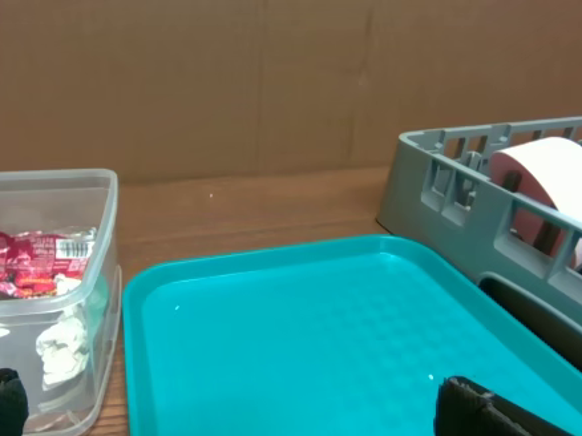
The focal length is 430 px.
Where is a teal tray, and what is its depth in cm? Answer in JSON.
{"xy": [298, 343], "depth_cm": 33.7}
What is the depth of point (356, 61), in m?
0.588
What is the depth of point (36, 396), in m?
0.241
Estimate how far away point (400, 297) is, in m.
0.387
